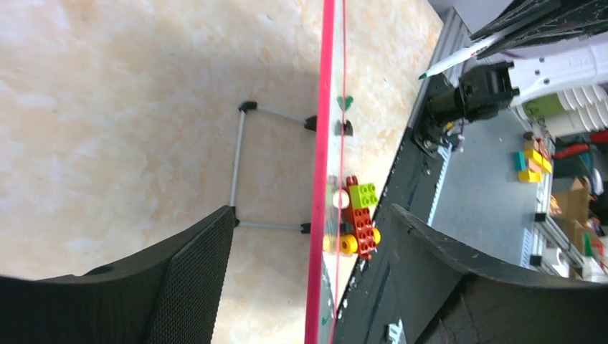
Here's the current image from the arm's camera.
Is the surface at (x=64, y=59) nearer the camera than the surface at (x=303, y=197), or is it the reverse? Reply in plain English.
The surface at (x=64, y=59) is nearer.
Is the surface at (x=274, y=23) nearer the camera than the surface at (x=409, y=240), or is it the reverse? Reply in plain English.
The surface at (x=409, y=240) is nearer.
Is the surface at (x=26, y=216) nearer the camera than the surface at (x=251, y=81), or is it the reverse? Reply in plain English.
The surface at (x=26, y=216) is nearer.
So how far away from us is the surface at (x=235, y=21) in this picture, in cm? Reply in plain English.
Maybe 40.7 cm.
